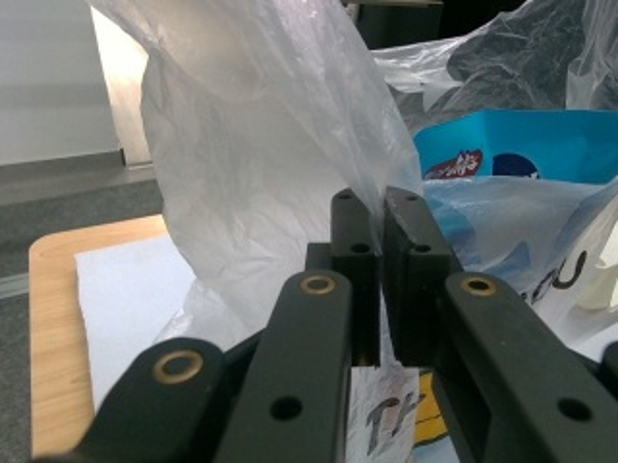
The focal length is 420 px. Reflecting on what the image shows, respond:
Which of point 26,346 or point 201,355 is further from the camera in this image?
point 26,346

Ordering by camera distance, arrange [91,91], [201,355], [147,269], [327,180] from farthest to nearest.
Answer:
[91,91] → [147,269] → [327,180] → [201,355]

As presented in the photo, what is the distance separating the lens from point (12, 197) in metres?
1.517

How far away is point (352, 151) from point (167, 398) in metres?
0.072

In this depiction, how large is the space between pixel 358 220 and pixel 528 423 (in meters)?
0.059

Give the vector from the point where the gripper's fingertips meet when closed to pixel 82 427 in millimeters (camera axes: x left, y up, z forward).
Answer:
(183, -151, 221)

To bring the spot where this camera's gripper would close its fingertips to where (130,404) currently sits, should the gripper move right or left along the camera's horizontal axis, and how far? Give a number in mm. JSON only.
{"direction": "left", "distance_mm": 37}

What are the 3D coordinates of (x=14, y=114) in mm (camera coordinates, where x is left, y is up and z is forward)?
(973, 389, 1475)

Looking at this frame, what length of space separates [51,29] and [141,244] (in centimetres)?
127.5

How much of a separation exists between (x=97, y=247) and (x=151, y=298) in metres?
0.114

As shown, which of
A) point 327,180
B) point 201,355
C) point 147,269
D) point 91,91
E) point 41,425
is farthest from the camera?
point 91,91

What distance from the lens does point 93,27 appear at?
142.3 cm

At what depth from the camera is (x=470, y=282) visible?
0.245 ft

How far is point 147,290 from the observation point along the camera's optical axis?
416 mm

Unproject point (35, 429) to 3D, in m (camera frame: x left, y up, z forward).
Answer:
(0.201, -0.146, 0.326)

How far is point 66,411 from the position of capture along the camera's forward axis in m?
0.337

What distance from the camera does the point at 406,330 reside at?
8.5 cm

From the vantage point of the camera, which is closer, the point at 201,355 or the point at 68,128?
the point at 201,355

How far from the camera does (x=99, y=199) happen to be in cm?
156.3

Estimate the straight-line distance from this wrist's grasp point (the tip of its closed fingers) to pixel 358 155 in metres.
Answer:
0.015

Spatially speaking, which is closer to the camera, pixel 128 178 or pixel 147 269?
pixel 147 269

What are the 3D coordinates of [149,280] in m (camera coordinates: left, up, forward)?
(0.155, -0.048, 0.427)

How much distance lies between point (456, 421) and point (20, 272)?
1454mm

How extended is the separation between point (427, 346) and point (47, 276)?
45.9 centimetres

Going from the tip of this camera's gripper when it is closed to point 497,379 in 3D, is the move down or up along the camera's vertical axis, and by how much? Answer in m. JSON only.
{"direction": "down", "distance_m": 0.024}

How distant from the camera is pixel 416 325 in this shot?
0.278ft

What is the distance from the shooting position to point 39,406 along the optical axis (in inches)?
13.39
